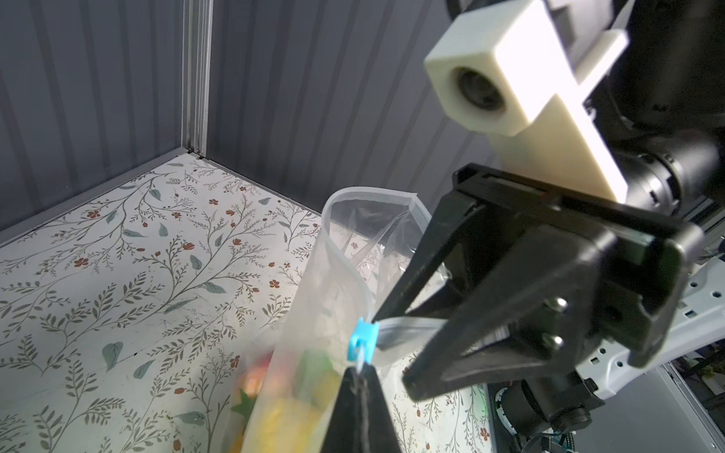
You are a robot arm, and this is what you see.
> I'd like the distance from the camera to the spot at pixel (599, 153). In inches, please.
Somewhere near 4.1in.
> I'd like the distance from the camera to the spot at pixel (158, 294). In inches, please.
Somewhere near 15.4in.
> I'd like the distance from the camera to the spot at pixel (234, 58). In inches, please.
Somewhere near 22.5in.
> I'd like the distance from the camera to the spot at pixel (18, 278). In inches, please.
Somewhere near 13.4in.
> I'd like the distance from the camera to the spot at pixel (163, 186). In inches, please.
Somewhere near 20.9in.
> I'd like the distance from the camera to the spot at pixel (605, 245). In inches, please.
Somewhere near 4.1in.
